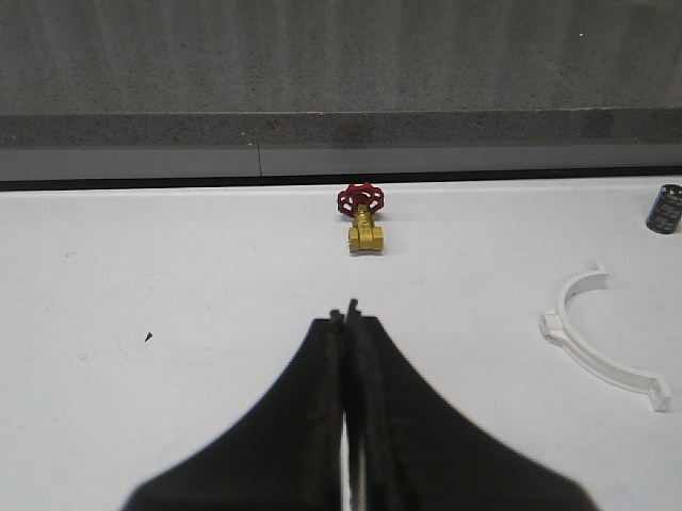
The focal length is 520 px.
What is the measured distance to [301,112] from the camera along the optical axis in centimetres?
56.6

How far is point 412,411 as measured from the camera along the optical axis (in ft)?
0.27

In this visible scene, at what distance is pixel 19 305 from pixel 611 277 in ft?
1.81

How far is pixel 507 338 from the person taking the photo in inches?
17.73

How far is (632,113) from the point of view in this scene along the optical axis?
583 mm

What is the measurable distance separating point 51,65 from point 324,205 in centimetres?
39.0

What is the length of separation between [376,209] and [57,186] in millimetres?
378

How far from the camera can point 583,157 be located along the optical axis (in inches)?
24.98

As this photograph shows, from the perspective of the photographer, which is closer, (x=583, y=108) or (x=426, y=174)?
(x=583, y=108)

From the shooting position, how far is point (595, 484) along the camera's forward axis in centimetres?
35.2

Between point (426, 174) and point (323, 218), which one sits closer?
point (323, 218)

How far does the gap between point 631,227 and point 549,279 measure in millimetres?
139

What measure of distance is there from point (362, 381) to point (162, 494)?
44 mm

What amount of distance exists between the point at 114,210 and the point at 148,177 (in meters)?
0.06

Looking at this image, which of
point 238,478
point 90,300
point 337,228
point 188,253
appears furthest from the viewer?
point 337,228

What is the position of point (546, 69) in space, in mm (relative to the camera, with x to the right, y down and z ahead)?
(257, -204, 663)

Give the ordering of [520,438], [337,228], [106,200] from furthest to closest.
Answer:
[106,200]
[337,228]
[520,438]

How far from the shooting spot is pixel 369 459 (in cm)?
7.5

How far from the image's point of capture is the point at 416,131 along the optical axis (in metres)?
0.59

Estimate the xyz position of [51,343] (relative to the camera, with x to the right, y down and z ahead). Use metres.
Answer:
(-0.243, 0.093, 0.441)

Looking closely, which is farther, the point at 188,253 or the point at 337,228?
the point at 337,228

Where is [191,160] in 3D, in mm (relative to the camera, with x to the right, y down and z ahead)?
(-176, -84, 612)

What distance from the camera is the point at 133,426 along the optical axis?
383 mm
